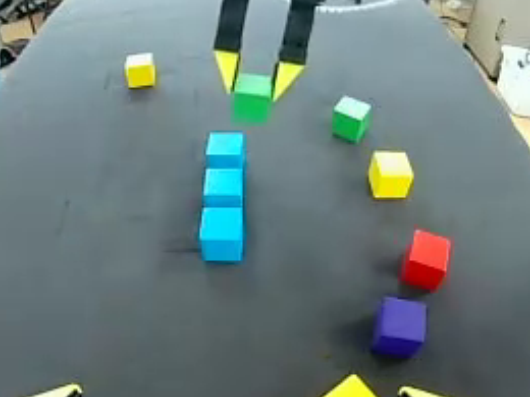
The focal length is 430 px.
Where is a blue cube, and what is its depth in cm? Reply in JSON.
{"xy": [221, 222], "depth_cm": 32.2}
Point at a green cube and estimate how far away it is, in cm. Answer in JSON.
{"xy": [351, 115], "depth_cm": 39.4}
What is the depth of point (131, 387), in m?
0.277
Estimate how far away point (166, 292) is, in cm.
32.2
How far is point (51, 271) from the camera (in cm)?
33.7
